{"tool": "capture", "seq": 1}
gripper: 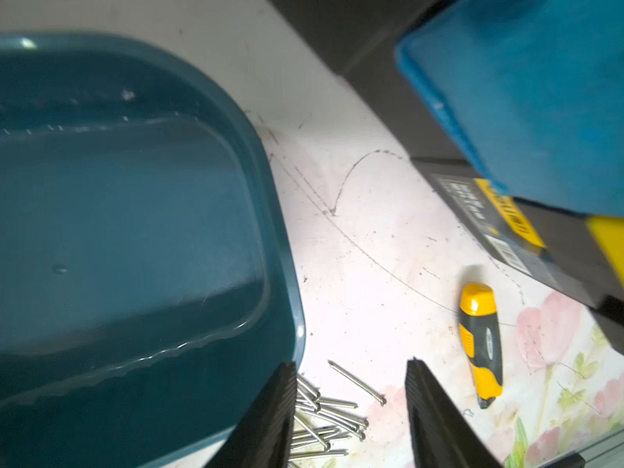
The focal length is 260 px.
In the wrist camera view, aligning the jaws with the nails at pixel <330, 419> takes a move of 1.8 cm left and 15.8 cm down.
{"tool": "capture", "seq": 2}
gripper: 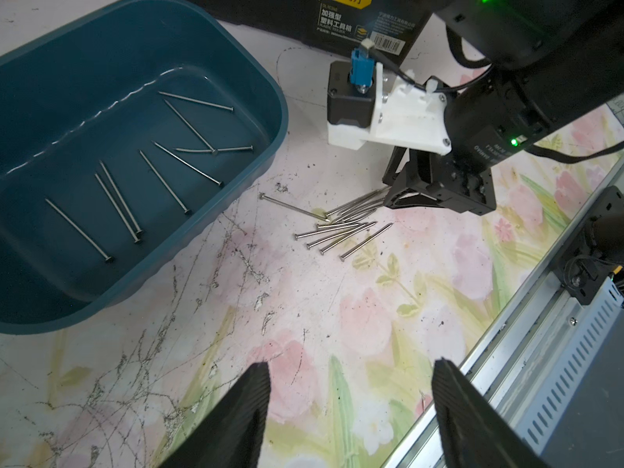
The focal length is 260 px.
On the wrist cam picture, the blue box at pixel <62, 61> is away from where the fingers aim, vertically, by 10.4 cm up.
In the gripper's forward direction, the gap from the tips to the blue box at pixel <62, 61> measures 17.2 cm.
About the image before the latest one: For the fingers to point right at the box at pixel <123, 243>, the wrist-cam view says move up.
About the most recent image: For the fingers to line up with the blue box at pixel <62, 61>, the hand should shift 22.1 cm left.
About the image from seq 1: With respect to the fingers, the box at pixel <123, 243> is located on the left.
